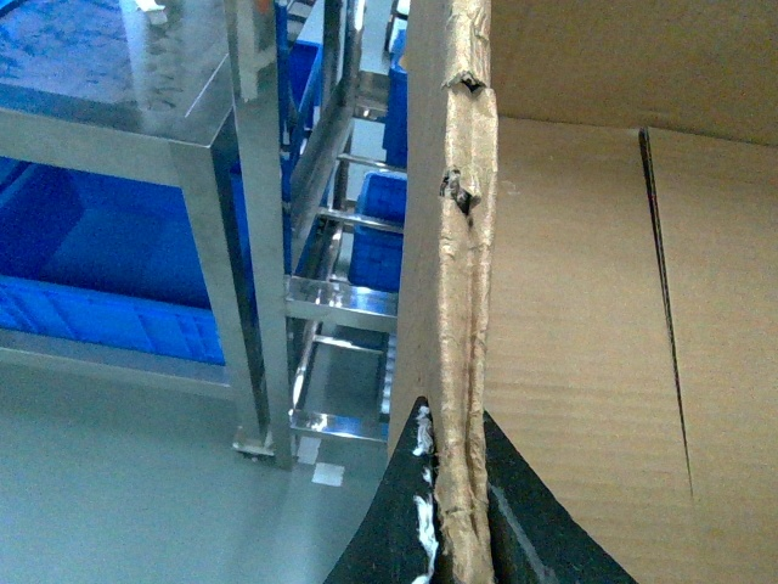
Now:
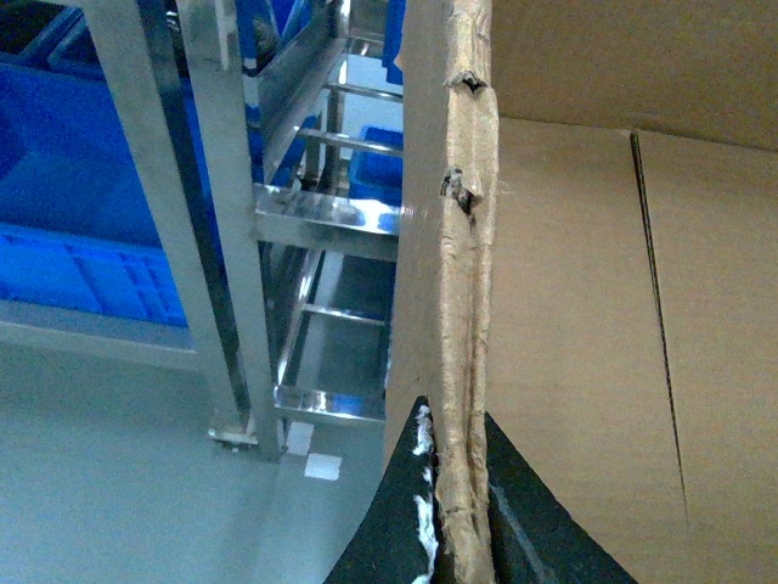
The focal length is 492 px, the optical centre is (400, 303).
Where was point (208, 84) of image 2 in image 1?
[258, 227]
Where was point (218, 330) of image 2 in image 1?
[248, 371]
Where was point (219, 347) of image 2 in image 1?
[248, 383]
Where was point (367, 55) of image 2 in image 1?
[371, 117]
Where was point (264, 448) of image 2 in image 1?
[279, 457]
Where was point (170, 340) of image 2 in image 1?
[209, 375]
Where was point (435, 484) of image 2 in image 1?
on the gripper
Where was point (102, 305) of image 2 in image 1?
[156, 347]
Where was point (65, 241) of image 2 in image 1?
[133, 303]
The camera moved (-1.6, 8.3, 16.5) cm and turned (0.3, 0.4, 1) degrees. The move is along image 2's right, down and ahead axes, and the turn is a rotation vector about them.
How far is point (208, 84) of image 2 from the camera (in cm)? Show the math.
Same point in image 1: (258, 227)
Lens distortion: small
Corrected for the turn = (258, 227) rotated by (-0.3, -0.4, -1) degrees = (253, 232)
Shift in y = 232 - 84 = 148 px
Pixels from centre = 232 - 303 = -71 px
Depth = (focal length * move down - pixels from centre * move ahead) / shift = (492 * 8.3 - (-71) * 16.5) / 148 = (4083.6 - (-1171.5)) / 148 = 5255.1 / 148 = 35.5 cm
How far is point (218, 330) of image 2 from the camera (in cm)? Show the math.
Same point in image 1: (248, 371)
Lens distortion: small
Corrected for the turn = (248, 371) rotated by (-0.3, -0.4, -1) degrees = (245, 376)
Shift in y = 376 - 330 = 46 px
Pixels from centre = 376 - 303 = 73 px
Depth = (focal length * move down - pixels from centre * move ahead) / shift = (492 * 8.3 - 73 * 16.5) / 46 = (4083.6 - 1204.5) / 46 = 2879.1 / 46 = 62.6 cm
